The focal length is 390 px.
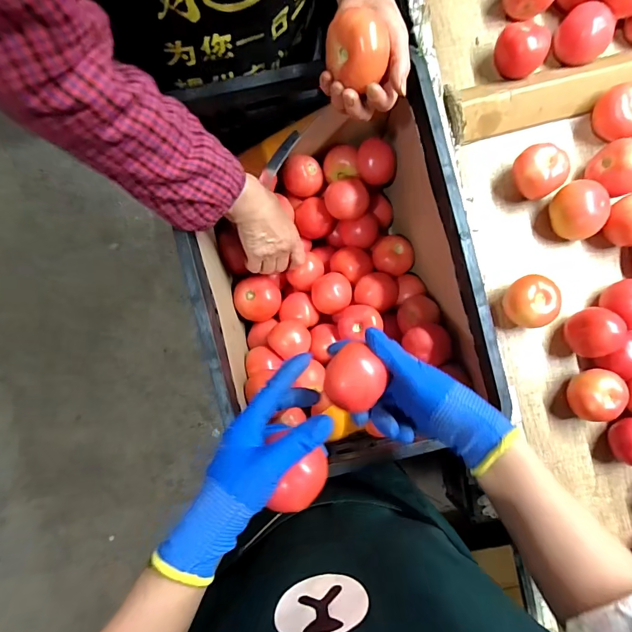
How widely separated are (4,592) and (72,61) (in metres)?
1.482

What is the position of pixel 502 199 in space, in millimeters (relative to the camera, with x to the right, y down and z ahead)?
(256, -153, 535)

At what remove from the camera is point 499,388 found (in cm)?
43.3

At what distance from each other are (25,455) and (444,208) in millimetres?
1337

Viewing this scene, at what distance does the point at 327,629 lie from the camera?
0.216m

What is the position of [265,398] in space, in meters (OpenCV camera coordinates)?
(-0.041, 0.072, 0.320)

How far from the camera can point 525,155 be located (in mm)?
505

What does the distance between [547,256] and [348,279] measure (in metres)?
0.282

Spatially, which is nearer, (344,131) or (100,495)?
(344,131)

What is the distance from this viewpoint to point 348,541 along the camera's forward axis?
31.4 centimetres

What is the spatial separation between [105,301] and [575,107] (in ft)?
4.073

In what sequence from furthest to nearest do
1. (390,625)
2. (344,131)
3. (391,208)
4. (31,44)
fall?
(391,208) → (344,131) → (31,44) → (390,625)

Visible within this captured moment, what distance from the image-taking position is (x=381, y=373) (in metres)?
0.334

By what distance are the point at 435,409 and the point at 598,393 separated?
29.1cm

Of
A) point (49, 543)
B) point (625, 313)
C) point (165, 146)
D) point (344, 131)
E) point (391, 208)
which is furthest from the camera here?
point (49, 543)

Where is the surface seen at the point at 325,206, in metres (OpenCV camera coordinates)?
(0.017, -0.161, 0.613)

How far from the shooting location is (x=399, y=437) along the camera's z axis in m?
0.333

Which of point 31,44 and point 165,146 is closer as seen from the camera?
point 31,44

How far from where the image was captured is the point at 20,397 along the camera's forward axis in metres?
1.187

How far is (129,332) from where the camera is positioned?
1235 millimetres

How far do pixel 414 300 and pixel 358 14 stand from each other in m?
0.322

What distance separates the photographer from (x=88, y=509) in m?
1.171

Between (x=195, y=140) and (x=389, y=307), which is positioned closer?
(x=195, y=140)
